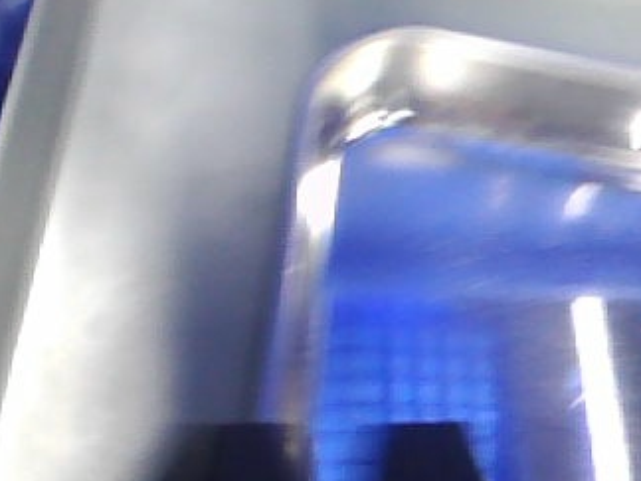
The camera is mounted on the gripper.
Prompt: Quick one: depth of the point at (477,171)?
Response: Around 25.1 cm

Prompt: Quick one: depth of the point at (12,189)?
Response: Around 21.3 cm

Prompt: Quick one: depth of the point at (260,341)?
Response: Around 22.3 cm

